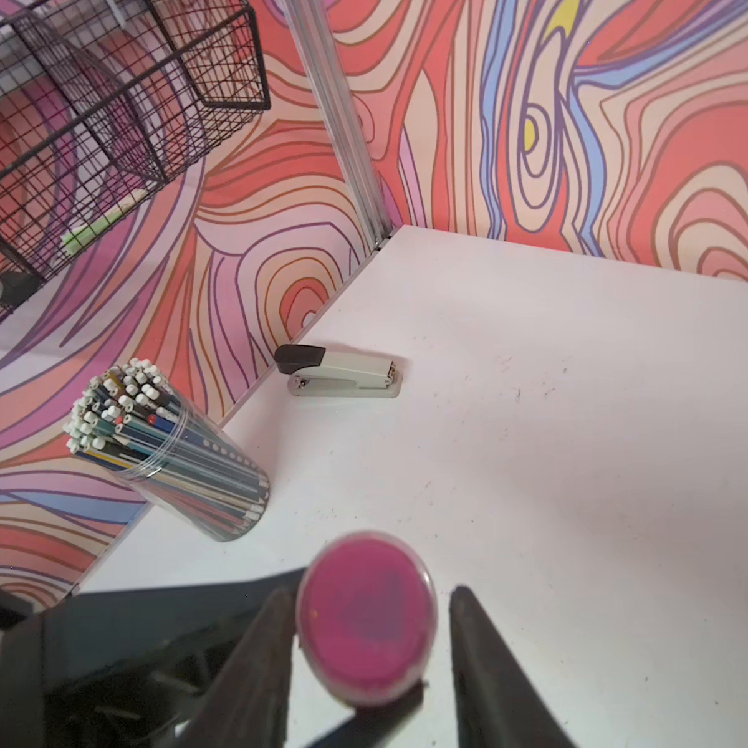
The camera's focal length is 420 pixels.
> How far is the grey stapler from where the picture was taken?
485 mm.
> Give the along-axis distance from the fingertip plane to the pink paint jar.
7 mm.
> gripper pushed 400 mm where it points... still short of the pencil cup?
Nope.
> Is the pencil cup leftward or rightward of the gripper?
Left.
